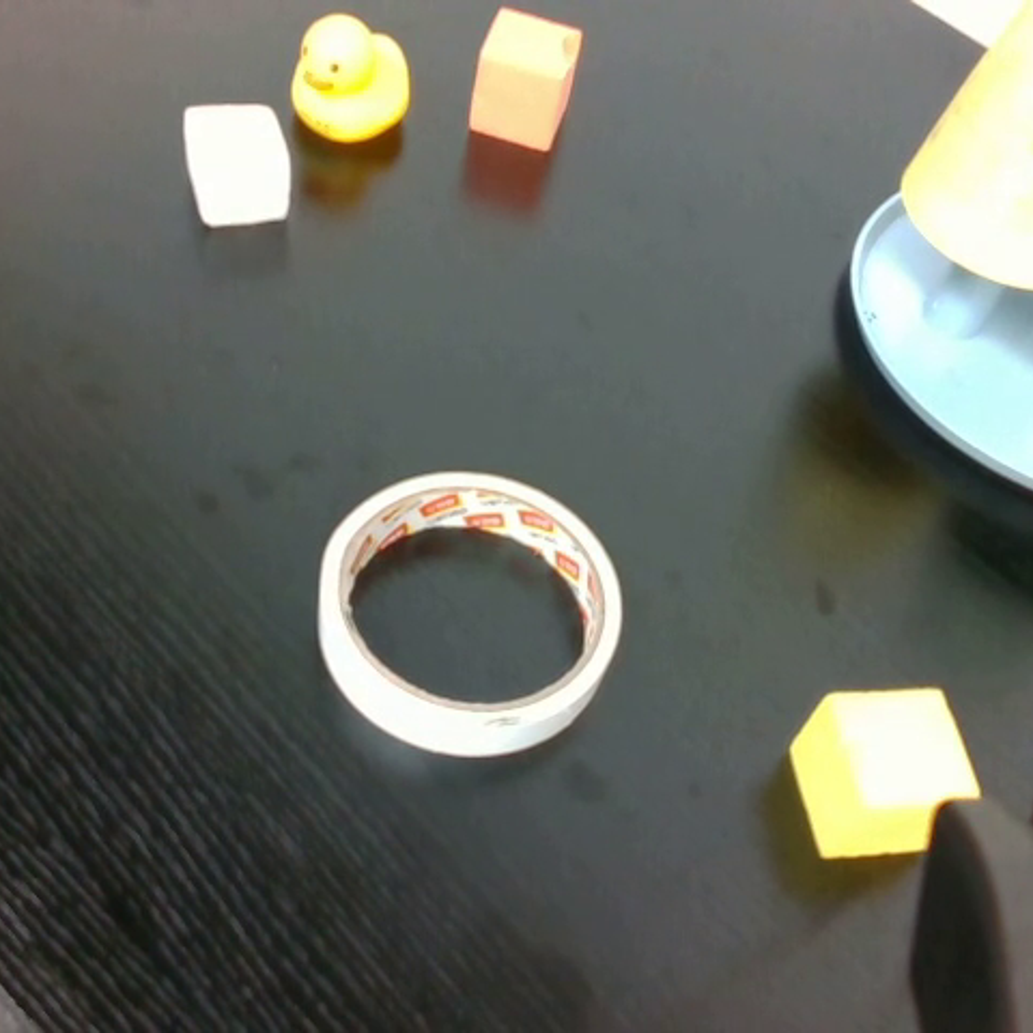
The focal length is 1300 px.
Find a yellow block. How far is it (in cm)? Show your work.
Location: (883, 771)
Edge pixels: (799, 796), (965, 744)
Size in pixels = sqrt((965 - 799)^2 + (796 - 744)^2) = 174 px
Real size ≈ 4.7 cm
Depth = focal length * real size / size in pixels = 1300 * 4.7 / 174 = 35.1 cm
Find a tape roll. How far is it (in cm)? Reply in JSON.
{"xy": [468, 614], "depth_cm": 38.7}
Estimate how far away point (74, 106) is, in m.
0.48
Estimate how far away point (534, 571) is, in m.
0.40
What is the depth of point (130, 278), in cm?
44.2
